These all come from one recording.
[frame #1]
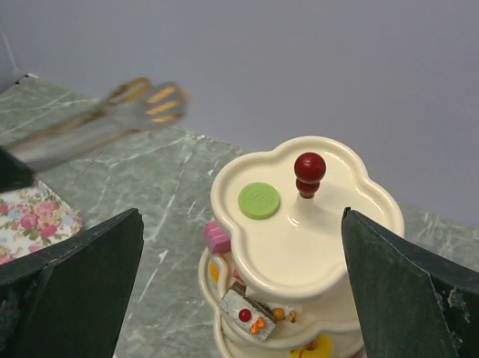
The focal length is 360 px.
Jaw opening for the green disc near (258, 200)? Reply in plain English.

The true width of the green disc near (258, 200) is 0.045 meters.

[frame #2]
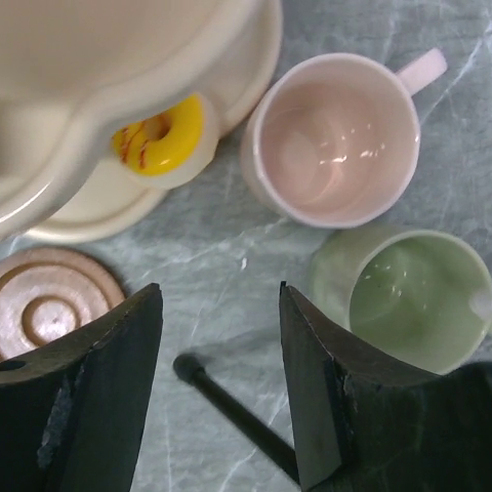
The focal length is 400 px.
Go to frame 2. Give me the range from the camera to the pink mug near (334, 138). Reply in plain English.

The pink mug near (334, 138) appears at a camera distance of 0.290 meters.

